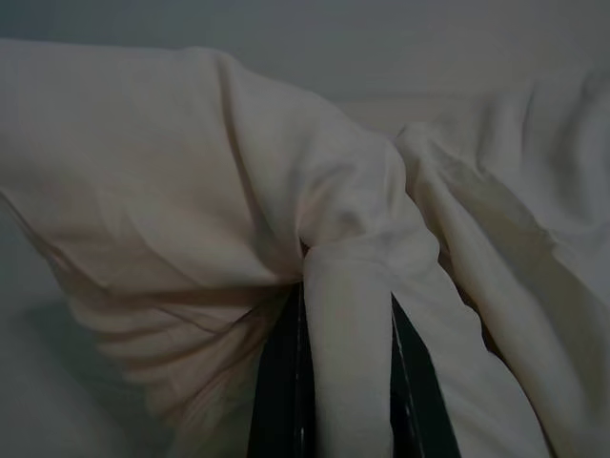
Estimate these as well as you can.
**The spot at (x=474, y=358) is it farther from camera than the spot at (x=276, y=260)? (Y/N)**
Y

**what depth is the spot at (x=365, y=349) at**
The depth is 7.3 centimetres.

**Now find how far the spot at (x=268, y=135) is from the spot at (x=449, y=218).**
Around 10.2 centimetres, point to point.

**What is the distance between the camera and the spot at (x=268, y=135)?**
Somewhere near 10.8 centimetres.

